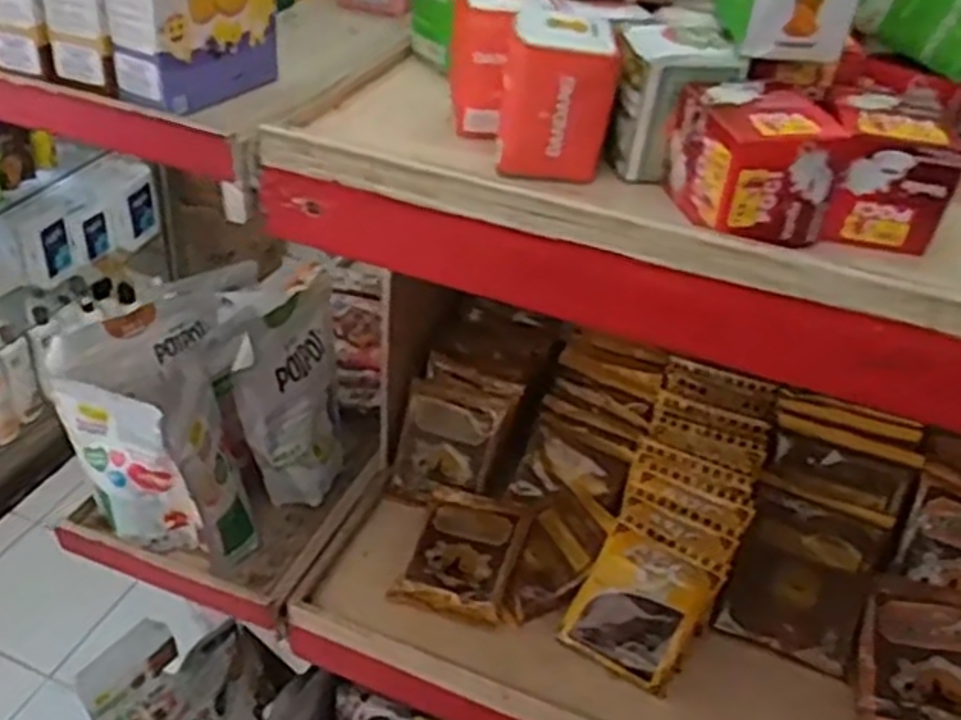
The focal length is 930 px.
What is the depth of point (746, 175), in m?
0.432
